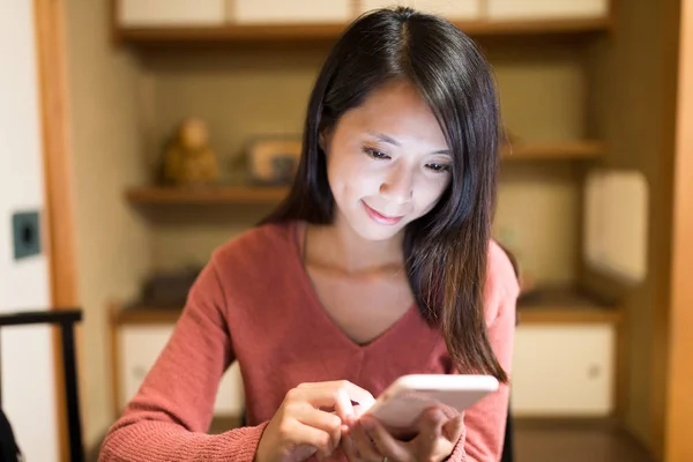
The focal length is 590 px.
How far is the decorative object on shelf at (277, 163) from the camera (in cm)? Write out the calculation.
Endpoints: (247, 160), (299, 160)
True size ≈ 22.7 cm
Size in the image = 299 − 247 = 52 px
Distance = focal length × true size / size in the image = 590 × 22.7 / 52 = 257.6 cm
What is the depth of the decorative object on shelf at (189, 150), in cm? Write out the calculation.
Endpoints: (190, 117), (189, 184)
True size ≈ 28.2 cm
Size in the image = √((190 − 189)² + (184 − 117)²) = 67 px
Distance = focal length × true size / size in the image = 590 × 28.2 / 67 = 248.3 cm
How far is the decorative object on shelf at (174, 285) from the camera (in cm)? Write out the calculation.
Endpoints: (139, 302), (201, 267)
True size ≈ 29.3 cm
Size in the image = √((201 − 139)² + (302 − 267)²) = 71 px
Distance = focal length × true size / size in the image = 590 × 29.3 / 71 = 243.5 cm
